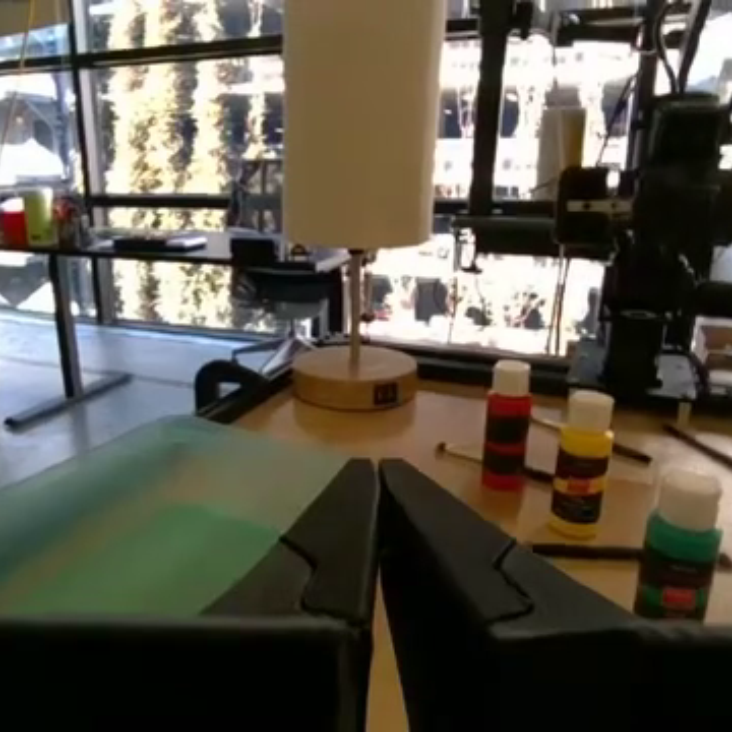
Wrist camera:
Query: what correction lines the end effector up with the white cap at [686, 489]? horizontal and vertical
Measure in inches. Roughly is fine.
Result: 7 in right; 4 in down
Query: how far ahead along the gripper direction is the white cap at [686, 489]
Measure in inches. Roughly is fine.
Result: 7 in
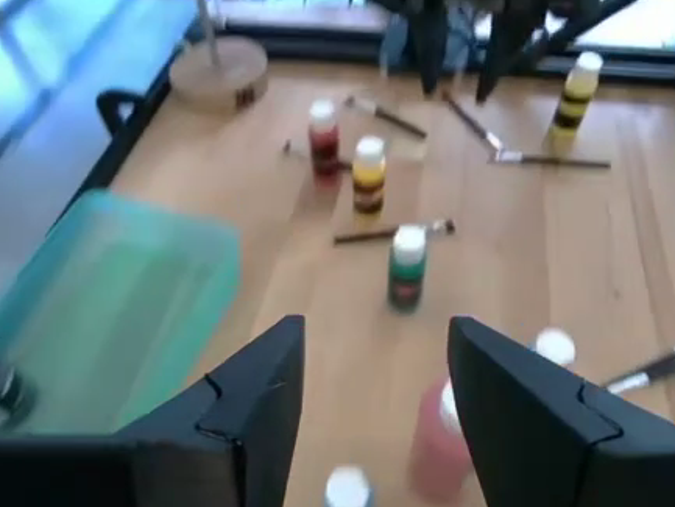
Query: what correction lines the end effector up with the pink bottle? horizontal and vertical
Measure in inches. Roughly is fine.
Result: 2 in right; 7 in down
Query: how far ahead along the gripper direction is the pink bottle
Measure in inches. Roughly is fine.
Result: 6 in
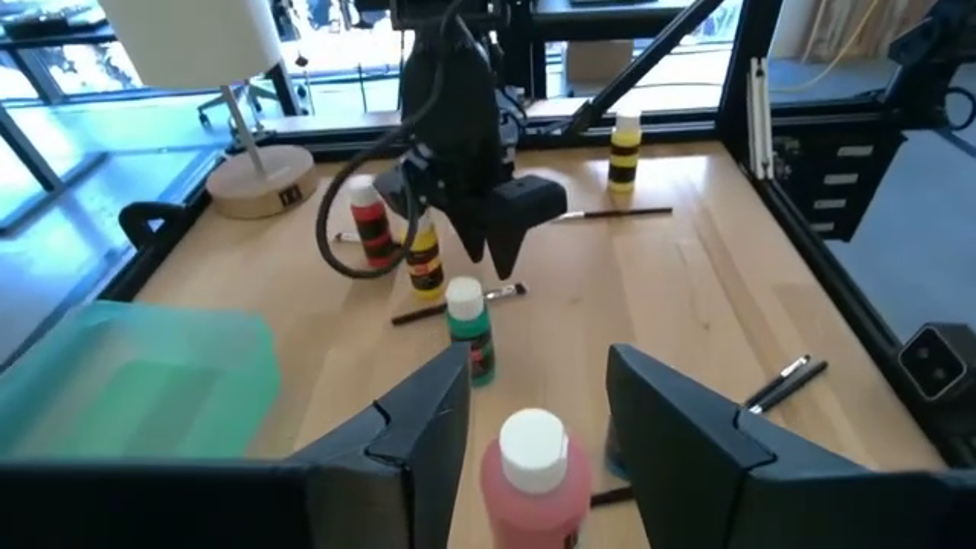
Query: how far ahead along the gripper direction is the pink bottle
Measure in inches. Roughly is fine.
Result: 2 in
